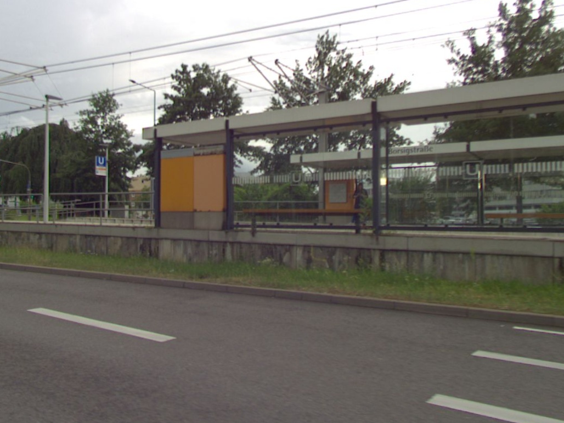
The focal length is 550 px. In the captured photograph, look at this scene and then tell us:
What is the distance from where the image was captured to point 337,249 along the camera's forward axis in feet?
37.9

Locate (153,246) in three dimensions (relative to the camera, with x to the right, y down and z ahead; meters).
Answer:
(-3.36, 0.89, 14.02)

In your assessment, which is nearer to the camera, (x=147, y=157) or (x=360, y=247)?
(x=360, y=247)

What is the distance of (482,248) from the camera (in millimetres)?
10169

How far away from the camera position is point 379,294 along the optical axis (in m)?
8.91

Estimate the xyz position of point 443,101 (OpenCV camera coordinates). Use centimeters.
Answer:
(295, -199, 1052)

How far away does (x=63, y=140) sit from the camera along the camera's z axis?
5402cm

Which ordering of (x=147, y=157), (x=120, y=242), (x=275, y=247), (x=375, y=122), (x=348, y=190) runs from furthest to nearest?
1. (x=147, y=157)
2. (x=348, y=190)
3. (x=120, y=242)
4. (x=275, y=247)
5. (x=375, y=122)

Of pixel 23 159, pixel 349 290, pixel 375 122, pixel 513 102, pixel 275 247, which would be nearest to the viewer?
pixel 349 290

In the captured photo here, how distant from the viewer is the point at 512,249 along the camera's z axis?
9.97 m

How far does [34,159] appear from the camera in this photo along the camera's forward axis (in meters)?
52.9

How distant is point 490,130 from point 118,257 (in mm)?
23231

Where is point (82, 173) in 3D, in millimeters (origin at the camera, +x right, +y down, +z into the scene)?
(-17541, -3207, 46423)

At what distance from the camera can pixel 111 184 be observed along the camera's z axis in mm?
52779

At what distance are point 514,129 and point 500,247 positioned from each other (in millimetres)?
24870

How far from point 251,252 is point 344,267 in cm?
227

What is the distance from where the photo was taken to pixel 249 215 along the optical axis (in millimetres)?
12826

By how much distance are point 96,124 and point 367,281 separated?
41451 mm

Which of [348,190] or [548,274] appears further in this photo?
[348,190]

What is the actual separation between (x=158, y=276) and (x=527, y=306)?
6.68 metres

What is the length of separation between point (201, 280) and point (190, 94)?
32.2m

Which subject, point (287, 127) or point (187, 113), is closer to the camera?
point (287, 127)

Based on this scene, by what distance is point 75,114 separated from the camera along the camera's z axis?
155ft
